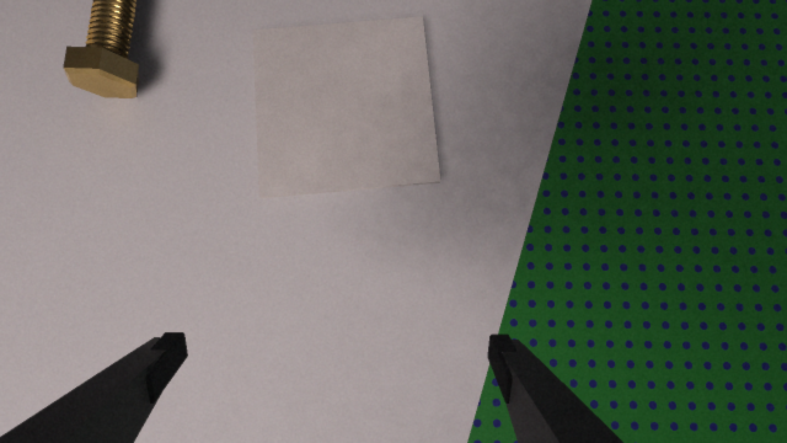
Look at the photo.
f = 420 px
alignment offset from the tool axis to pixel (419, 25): 34 millimetres right, 99 millimetres up.
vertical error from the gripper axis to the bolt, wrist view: 82 millimetres up.
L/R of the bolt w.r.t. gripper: Left.
